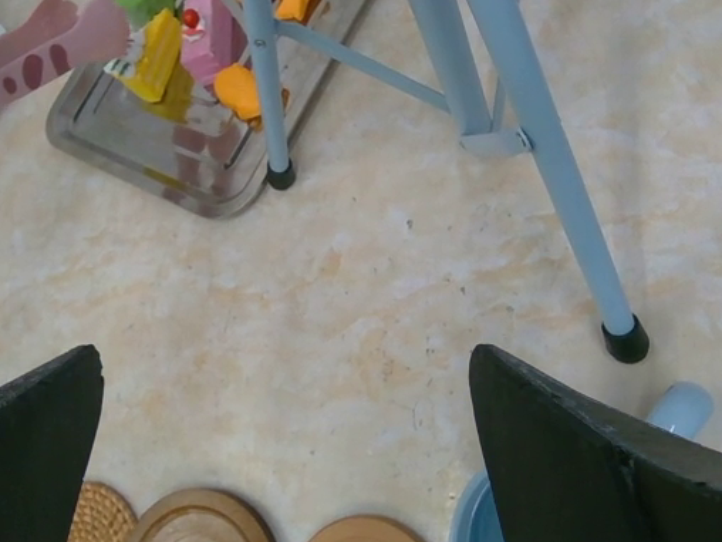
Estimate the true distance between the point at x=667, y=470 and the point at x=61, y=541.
10.7 centimeters
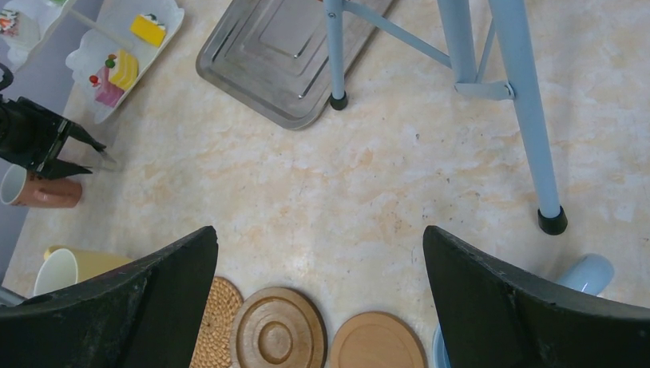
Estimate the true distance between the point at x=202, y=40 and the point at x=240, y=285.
39.7 centimeters
